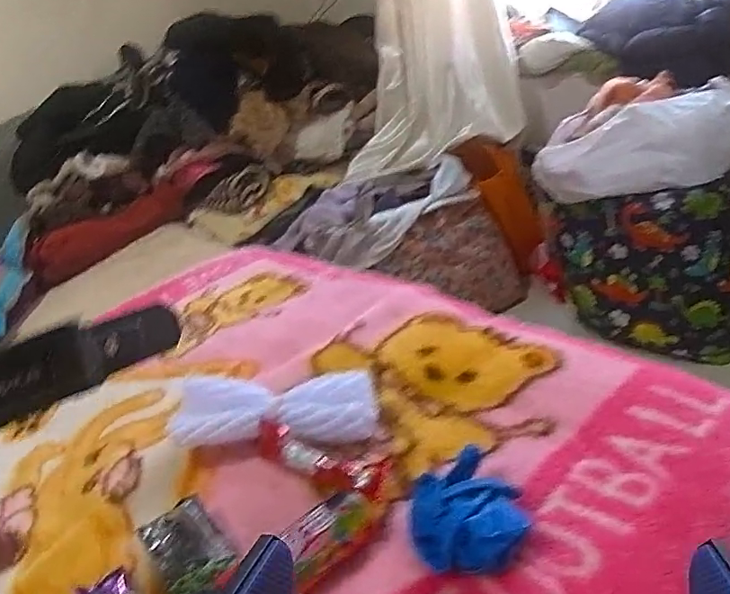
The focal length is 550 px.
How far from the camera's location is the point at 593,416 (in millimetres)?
322

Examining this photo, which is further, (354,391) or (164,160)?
(164,160)

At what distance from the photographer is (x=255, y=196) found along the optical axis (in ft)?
5.70

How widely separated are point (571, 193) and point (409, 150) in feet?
2.40

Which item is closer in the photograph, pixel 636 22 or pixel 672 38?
pixel 672 38

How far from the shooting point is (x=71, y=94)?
5.550 feet

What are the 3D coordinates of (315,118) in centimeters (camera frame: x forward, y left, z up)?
(175.5, 18.3, 58.7)

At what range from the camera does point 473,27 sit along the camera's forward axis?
164.2cm

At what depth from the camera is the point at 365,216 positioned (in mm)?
1423

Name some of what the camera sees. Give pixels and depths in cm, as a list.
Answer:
- blue glove (463, 516): 24.7 cm

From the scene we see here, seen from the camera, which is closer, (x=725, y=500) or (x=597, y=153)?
(x=725, y=500)

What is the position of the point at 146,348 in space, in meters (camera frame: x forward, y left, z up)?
(0.182, 0.077, -0.015)

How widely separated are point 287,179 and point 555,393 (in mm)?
1557

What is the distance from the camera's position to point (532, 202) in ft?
5.73

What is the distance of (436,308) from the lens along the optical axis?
50.6 cm

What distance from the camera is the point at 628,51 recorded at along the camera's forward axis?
1303mm

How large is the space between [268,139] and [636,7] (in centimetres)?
118.2

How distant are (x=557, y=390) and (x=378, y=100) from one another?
1.65m
